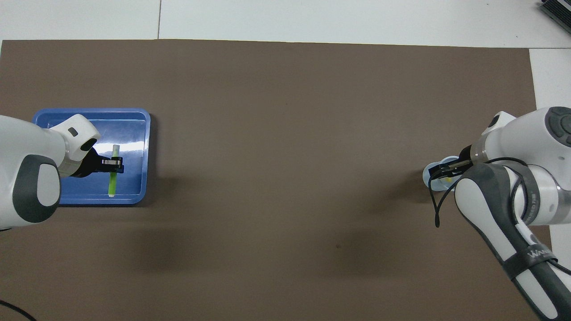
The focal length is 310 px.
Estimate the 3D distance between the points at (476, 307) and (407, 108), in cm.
58.2
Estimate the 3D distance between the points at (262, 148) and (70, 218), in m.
0.567
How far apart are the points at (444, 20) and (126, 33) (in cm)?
98.4
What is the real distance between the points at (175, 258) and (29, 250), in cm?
39.5
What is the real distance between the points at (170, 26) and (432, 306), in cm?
110.1
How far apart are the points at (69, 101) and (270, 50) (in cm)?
61.0
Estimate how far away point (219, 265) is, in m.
0.837
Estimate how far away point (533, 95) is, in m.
0.924
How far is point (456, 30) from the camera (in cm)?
94.3
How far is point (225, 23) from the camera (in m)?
0.937
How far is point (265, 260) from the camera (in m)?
0.843
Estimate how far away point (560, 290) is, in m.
0.361
